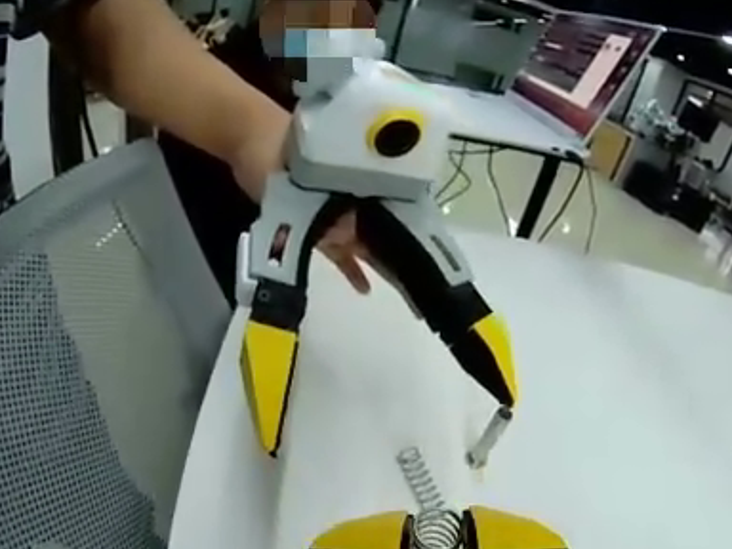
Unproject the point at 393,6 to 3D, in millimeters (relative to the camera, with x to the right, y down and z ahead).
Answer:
(217, -3606, 4534)

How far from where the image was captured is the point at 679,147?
3767 millimetres

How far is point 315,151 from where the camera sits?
0.181 m

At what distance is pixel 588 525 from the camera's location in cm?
21.3

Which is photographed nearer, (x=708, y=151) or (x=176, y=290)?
(x=176, y=290)

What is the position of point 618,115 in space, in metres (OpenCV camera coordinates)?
(3.155, -2.237, 4.250)

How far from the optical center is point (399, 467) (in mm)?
247

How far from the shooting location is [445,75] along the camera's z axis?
487.1 cm

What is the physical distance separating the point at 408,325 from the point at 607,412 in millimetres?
207

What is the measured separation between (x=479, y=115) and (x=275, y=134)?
0.446m

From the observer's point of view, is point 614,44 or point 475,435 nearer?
point 475,435

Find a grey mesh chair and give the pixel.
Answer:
(10, 456)

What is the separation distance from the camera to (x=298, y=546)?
19.3cm

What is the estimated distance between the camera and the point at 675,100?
3983 mm

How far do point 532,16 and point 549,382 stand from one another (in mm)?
5796

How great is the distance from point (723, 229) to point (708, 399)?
5.151m

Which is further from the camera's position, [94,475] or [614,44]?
[614,44]

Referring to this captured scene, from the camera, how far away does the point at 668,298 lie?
526 millimetres
